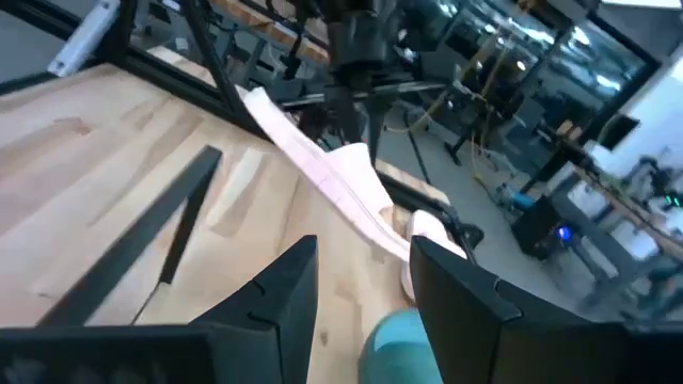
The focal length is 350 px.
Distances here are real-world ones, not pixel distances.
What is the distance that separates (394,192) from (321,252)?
0.295m

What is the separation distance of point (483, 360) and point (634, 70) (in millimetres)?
5192

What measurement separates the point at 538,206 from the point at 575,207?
1.086ft

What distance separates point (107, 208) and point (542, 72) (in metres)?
4.834

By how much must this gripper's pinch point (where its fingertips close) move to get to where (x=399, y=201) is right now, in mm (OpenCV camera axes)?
(114, 5, 615)

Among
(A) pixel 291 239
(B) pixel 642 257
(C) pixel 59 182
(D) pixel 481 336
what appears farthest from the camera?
(B) pixel 642 257

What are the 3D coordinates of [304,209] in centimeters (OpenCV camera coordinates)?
(-5.4, 3.1, 54.6)

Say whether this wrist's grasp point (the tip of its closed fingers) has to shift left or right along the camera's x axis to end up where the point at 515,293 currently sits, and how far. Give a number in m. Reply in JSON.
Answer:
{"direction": "right", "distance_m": 0.024}

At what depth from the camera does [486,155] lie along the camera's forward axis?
470.6cm

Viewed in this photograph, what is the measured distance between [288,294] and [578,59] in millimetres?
5047

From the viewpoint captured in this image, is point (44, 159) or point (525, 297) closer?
point (525, 297)

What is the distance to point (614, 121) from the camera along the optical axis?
354.9 cm

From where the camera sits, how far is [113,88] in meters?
0.541

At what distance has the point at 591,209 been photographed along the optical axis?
10.982 feet

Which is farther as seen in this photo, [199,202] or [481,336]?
[199,202]

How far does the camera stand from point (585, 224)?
10.171 feet

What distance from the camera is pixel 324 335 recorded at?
37.9 centimetres

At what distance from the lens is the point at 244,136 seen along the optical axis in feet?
2.069

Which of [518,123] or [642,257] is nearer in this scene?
[642,257]

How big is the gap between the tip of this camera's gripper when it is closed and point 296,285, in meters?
0.040

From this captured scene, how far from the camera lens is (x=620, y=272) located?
2783 millimetres

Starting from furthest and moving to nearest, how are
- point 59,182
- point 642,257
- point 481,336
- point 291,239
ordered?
point 642,257 → point 291,239 → point 59,182 → point 481,336

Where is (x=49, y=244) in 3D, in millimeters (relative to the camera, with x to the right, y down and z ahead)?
(-256, 49, 305)

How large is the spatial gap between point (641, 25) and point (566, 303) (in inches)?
126.25

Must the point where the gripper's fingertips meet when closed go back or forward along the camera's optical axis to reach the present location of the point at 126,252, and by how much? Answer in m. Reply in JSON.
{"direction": "forward", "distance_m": 0.028}

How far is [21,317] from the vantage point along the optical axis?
0.255 m

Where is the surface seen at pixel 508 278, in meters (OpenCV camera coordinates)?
(1.340, 0.709, 2.750)
